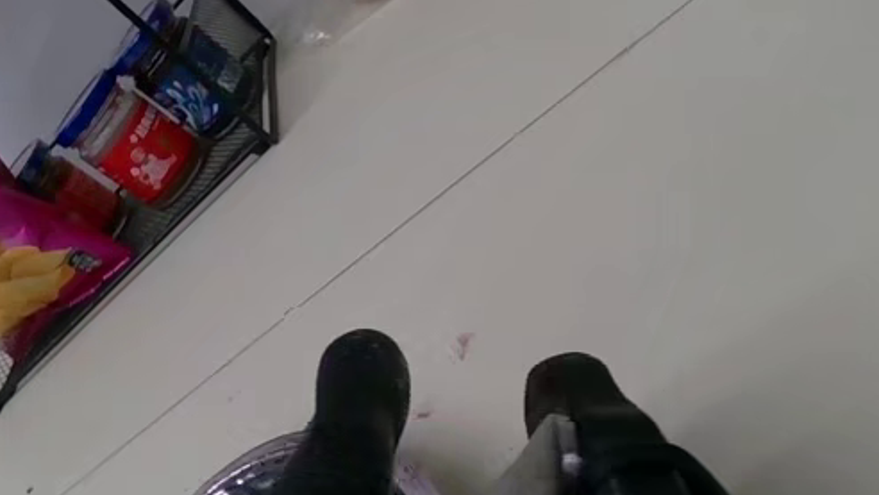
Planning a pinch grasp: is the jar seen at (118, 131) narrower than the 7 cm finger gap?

yep

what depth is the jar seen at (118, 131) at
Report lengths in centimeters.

around 45 cm

